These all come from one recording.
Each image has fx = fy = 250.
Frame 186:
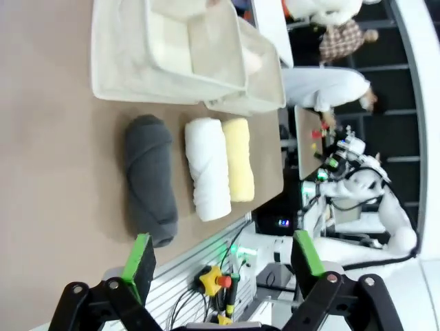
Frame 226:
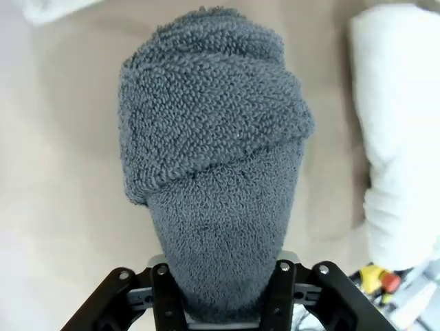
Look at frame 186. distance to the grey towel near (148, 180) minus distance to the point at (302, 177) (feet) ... -5
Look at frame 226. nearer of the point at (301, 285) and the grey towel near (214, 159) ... grey towel near (214, 159)
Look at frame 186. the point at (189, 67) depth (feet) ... 2
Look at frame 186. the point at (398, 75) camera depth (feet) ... 10
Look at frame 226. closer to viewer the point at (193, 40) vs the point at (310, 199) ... point at (193, 40)
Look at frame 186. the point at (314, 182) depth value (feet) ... 7
